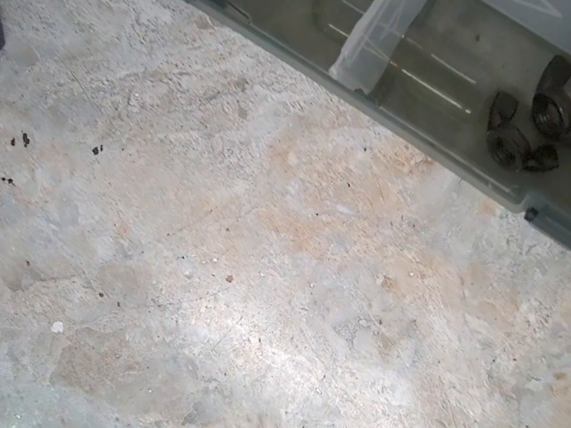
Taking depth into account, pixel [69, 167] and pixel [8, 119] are 4.6 cm apart.
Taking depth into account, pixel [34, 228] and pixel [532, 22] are 28.7 cm apart.
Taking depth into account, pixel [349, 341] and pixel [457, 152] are 10.5 cm apart.
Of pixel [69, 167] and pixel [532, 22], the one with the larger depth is pixel [69, 167].
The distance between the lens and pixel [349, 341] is 24.4 cm.
